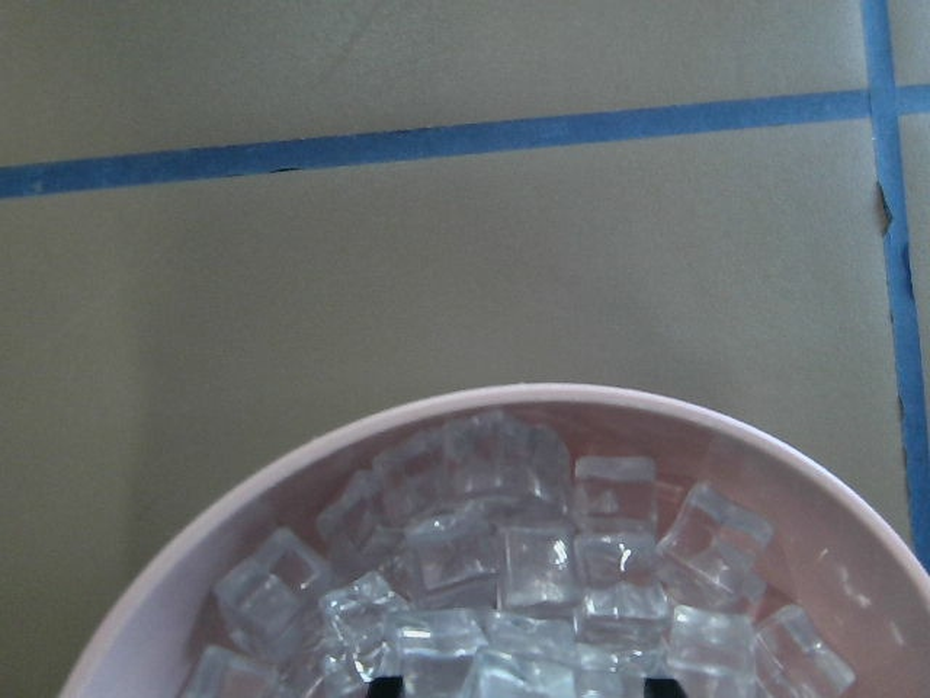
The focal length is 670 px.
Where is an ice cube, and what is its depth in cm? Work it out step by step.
Location: (615, 487)
Endpoints: (574, 494), (654, 494)
Apparent span = 654 - 574 = 80 px
Real span: about 2.2 cm
Distance from the camera = focal length * real span / apparent span = 670 * 2.2 / 80 = 18.4 cm
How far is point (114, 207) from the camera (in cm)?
21.7
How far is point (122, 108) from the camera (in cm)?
21.6
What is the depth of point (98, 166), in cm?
21.6
